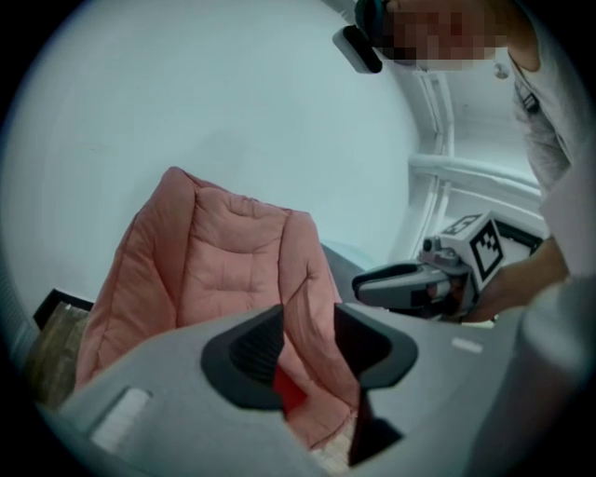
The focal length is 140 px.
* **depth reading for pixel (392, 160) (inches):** 45.9
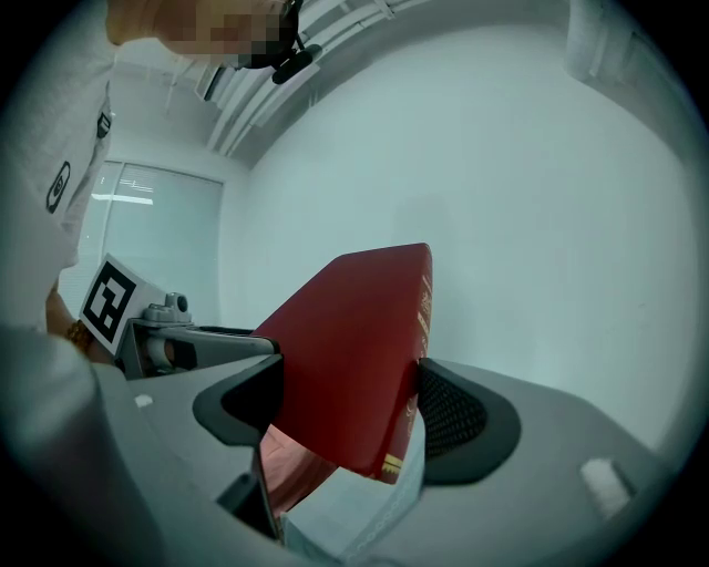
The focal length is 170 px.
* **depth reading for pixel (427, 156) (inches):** 21.6
